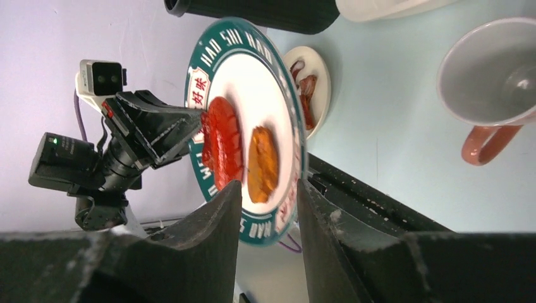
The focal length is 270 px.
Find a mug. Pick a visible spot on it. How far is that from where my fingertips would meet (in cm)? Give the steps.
Where the fingertips would meet: at (269, 183), depth ≈ 14.9 cm
Mug: at (486, 76), depth ≈ 25.7 cm
Forward = object depth − fingertip depth = 25.7 − 14.9 = 10.8 cm
Right of the fingertips ≈ 20.7 cm
Down from the fingertips ≈ -9.0 cm
Straight-line distance = √(forward² + right² + down²) = √(10.8² + 20.7² + (-9.0)²) = 25.0 cm
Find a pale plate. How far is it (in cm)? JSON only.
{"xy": [237, 69], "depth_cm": 23.9}
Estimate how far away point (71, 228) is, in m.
0.70
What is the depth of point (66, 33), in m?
0.56
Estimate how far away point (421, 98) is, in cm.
35.7
